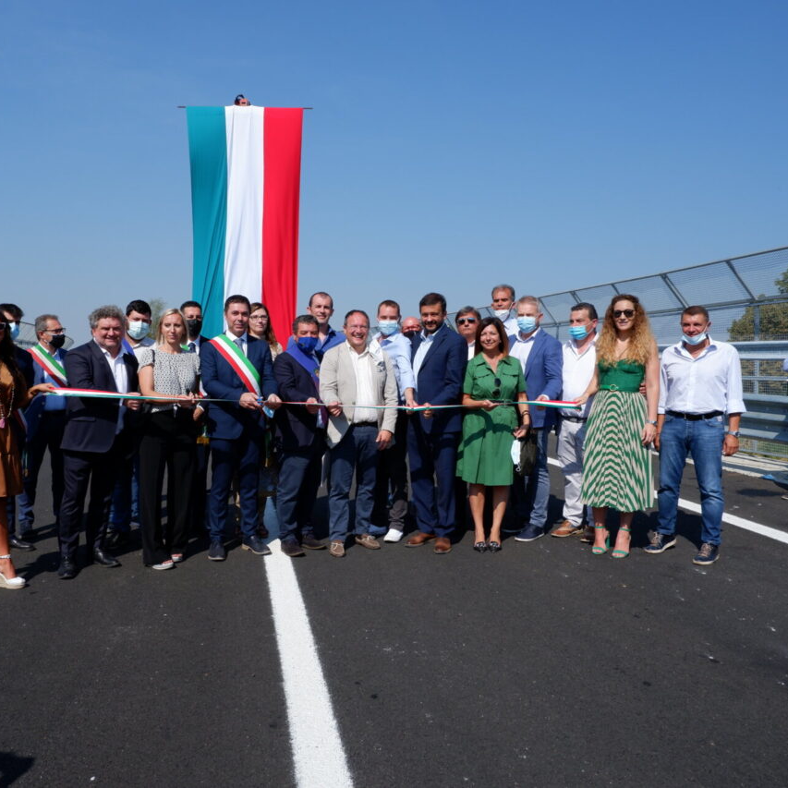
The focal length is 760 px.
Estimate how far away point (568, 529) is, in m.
5.772
